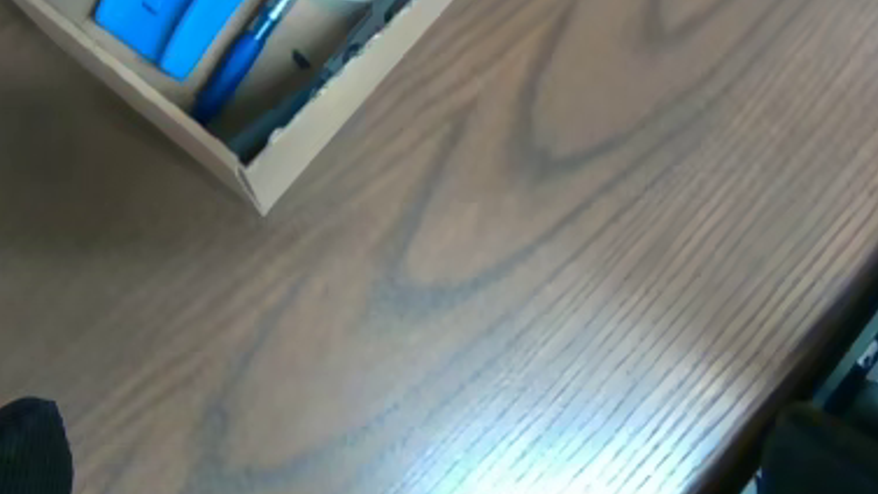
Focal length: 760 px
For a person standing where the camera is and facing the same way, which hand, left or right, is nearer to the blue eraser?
left
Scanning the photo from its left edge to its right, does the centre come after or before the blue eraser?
after
